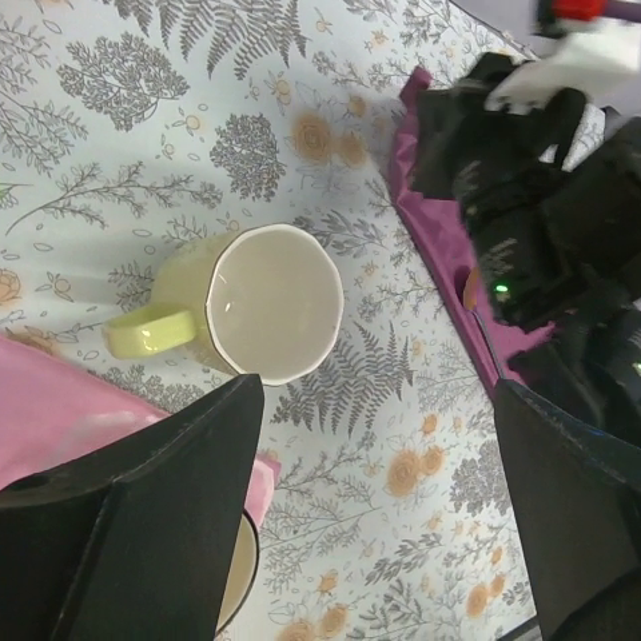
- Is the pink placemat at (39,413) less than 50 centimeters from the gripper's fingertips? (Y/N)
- Y
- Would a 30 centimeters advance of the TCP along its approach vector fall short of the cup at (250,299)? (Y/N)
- N
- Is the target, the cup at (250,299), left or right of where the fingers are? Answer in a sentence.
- The lateral correction needed for the cup at (250,299) is to the left.
